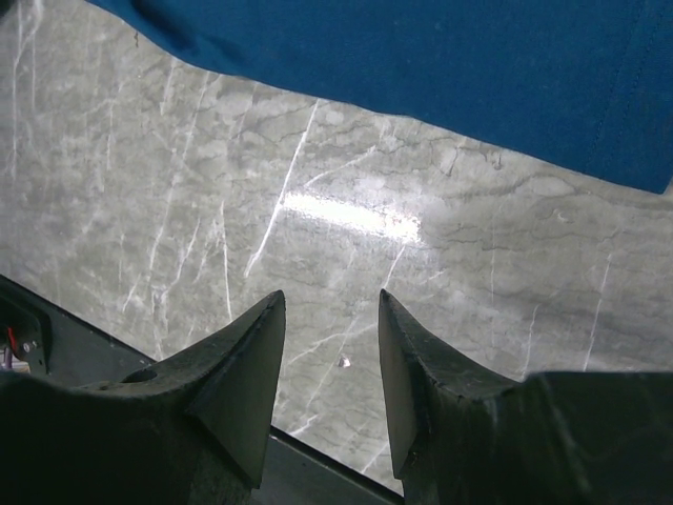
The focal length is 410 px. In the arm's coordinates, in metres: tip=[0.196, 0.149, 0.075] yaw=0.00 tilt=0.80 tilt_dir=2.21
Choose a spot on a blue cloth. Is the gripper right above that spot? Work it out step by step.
Blue cloth: pixel (559, 81)
Where the gripper would land: (405, 258)
Error right in the picture ~ 0.060 m
Error up in the picture ~ 0.078 m
Picture right, in the arm's axes = (cos(yaw), sin(yaw)) = (cos(0.00), sin(0.00)) = (1.000, 0.000)
Picture up, in the arm's axes = (-sin(yaw), cos(yaw)) = (0.000, 1.000)
Move = error right * picture right + error up * picture up = 0.060 * (1.000, 0.000) + 0.078 * (0.000, 1.000) = (0.060, 0.078) m
Goal = tip + move = (0.196, 0.149) + (0.060, 0.078) = (0.256, 0.227) m
Distance to move = sqrt(0.060**2 + 0.078**2) = 0.098 m
Lined up (within 0.02 m)? 0.098 >= 0.02, so no
